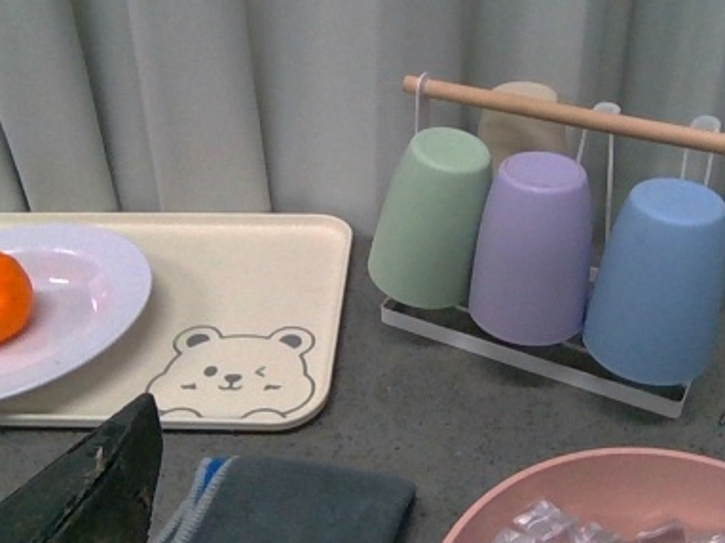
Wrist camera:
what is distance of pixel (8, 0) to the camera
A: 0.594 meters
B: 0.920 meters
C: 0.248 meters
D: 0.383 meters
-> A
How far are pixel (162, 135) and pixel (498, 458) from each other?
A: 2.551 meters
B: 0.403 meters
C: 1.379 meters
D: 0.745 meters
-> B
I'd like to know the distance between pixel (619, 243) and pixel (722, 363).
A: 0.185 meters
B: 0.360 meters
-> A
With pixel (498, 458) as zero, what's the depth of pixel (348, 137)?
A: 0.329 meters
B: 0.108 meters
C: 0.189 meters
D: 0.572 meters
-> C
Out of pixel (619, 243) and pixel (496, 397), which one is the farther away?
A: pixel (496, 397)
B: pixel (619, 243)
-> A
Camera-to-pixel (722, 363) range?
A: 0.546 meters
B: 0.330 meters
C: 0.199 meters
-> A
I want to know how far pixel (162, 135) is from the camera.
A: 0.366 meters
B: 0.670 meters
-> B
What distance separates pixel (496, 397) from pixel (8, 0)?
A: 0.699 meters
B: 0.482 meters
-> B
